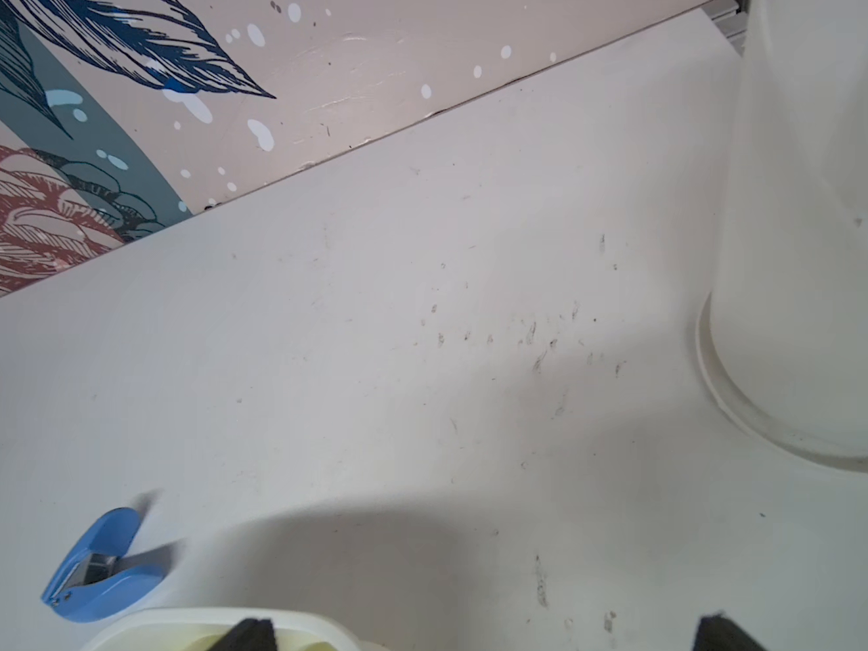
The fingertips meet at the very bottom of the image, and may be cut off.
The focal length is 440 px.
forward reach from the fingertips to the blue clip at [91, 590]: 4.3in
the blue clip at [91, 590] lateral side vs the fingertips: left
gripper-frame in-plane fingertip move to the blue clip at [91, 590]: left 8.6in, then down 4.6in
